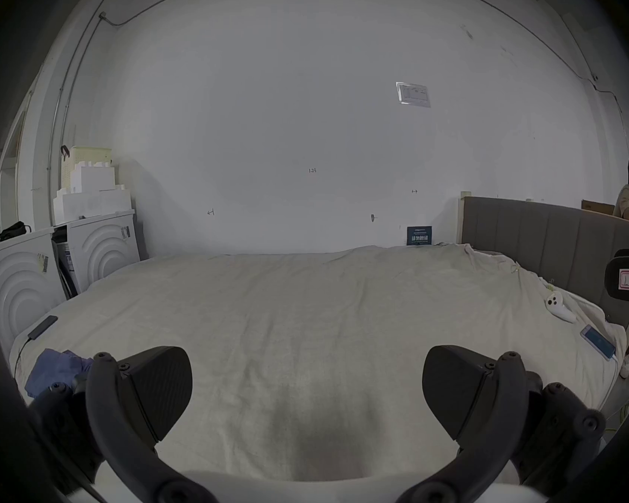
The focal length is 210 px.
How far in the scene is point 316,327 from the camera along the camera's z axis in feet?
1.61

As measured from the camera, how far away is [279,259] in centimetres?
105.5

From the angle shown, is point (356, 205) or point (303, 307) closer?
point (303, 307)

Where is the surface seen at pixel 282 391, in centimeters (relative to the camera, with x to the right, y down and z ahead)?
(-5.2, 24.2, 31.1)

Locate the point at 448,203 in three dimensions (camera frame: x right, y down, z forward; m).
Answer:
(0.857, -0.297, 1.161)

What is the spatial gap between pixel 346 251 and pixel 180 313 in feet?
2.77

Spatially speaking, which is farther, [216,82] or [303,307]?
[216,82]

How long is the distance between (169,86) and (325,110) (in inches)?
45.89

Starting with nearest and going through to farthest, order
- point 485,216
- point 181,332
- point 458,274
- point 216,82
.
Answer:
point 181,332
point 458,274
point 485,216
point 216,82

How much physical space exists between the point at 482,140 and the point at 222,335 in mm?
1793

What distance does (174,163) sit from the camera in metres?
1.11

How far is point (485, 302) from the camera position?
1.606 ft

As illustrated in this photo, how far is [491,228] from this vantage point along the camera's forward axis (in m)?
0.82

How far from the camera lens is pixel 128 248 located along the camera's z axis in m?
1.03

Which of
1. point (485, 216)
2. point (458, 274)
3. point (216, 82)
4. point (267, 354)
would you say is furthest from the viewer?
point (216, 82)

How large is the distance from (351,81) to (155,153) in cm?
138.4

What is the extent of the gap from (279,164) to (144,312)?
983 millimetres

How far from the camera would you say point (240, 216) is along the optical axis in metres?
1.20

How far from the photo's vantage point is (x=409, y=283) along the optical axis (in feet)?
2.24

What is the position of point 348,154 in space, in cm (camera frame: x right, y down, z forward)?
(19.4, -54.5, 110.7)

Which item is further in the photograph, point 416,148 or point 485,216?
point 416,148

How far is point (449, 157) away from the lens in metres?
1.08

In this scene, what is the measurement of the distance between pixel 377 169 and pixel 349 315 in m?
0.91
